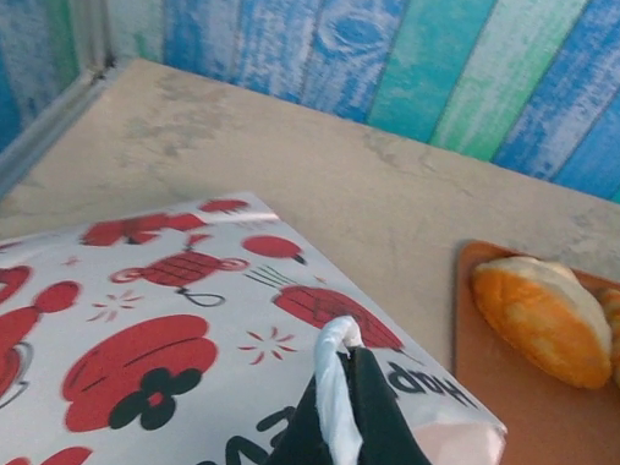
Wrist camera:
### how wide would u say the pale bun at 533,301 is
Measure in centimetres. Roughly is fine. Spell it out.
nine centimetres

### Depth to the pale bun at 533,301, please. Measure in centimetres. Roughly is fine. Spell it out.
forty-three centimetres

### So how far away from us is the brown tray at 577,444 in this picture, in centimetres? Roughly is fine. Spell it out.
forty-one centimetres

